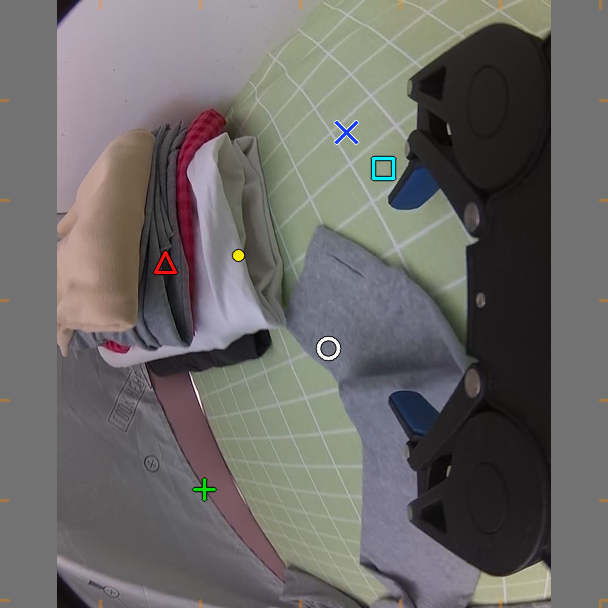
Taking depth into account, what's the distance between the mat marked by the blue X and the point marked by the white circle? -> 16.9 centimetres
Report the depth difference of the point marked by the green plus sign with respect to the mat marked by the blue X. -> 17.9 centimetres
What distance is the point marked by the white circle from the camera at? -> 22.0 centimetres
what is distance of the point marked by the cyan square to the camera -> 17.3 centimetres
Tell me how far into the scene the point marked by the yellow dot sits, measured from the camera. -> 20.4 centimetres
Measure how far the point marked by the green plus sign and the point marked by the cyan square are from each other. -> 51.5 centimetres
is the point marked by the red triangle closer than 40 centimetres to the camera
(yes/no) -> yes
